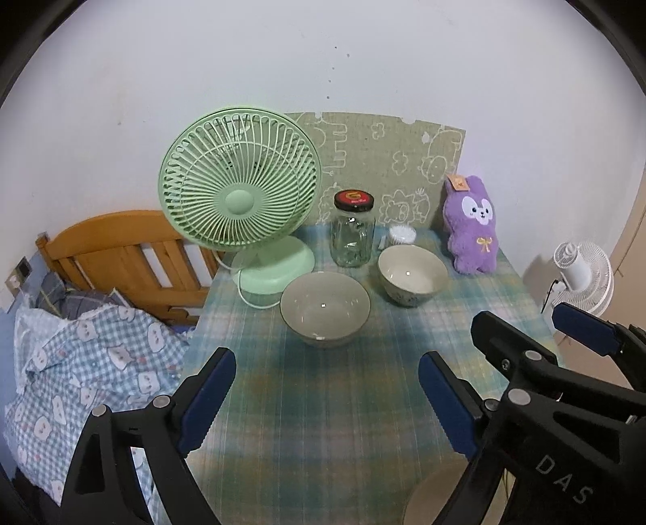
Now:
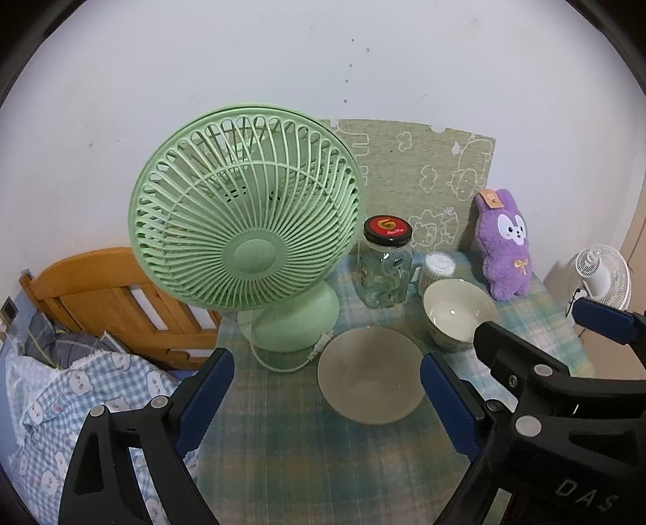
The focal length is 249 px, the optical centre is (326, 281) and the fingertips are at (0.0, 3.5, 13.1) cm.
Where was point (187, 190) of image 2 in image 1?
[200, 157]
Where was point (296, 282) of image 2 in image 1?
[269, 226]
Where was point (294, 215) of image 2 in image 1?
[268, 178]
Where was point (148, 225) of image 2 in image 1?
[172, 179]
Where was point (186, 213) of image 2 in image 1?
[198, 171]
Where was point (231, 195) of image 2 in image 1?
[226, 161]
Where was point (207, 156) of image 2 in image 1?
[213, 137]
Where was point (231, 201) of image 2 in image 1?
[226, 165]
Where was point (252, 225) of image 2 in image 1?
[238, 181]
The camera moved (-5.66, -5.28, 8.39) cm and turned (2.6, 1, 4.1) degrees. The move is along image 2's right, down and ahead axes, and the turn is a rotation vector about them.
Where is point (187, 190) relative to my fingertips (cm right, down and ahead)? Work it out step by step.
Same point in image 1: (200, 157)
Lens distortion: too large to triangulate
Estimated depth ~ 13.5 cm
Right of the camera ~ -9.0 cm
Down from the camera ~ -5.9 cm
Offset = (right, down, depth) - fingertips = (-9.0, -5.9, 13.5) - (0.0, 3.5, 13.1) = (-9.0, -9.4, 0.4) cm
Between the fingers? no
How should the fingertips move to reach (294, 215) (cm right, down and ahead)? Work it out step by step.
Same point in image 1: (268, 178)
Lens distortion: too large to triangulate
Estimated depth ~ 17.7 cm
Right of the camera ~ -2.3 cm
Down from the camera ~ -4.9 cm
Offset = (right, down, depth) - fingertips = (-2.3, -4.9, 17.7) - (0.0, 3.5, 13.1) = (-2.3, -8.4, 4.6) cm
Between the fingers? no
